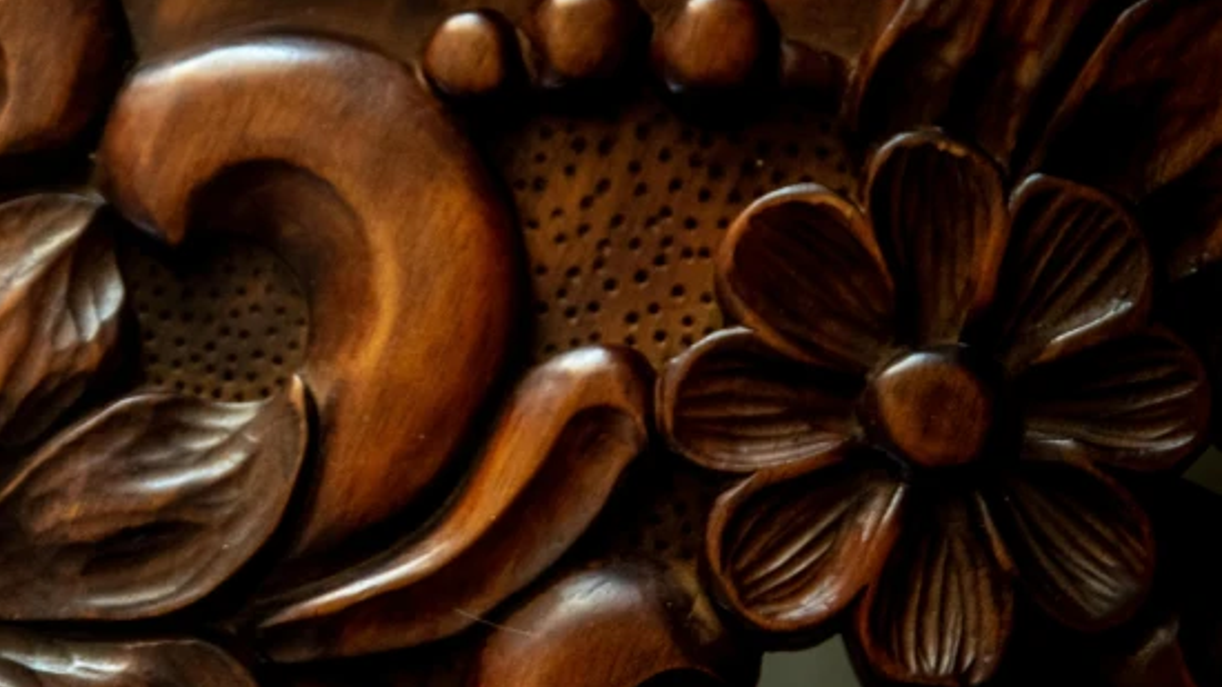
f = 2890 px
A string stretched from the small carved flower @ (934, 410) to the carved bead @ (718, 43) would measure 4cm.
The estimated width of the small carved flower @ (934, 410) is 5cm.
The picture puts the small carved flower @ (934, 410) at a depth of 29cm.
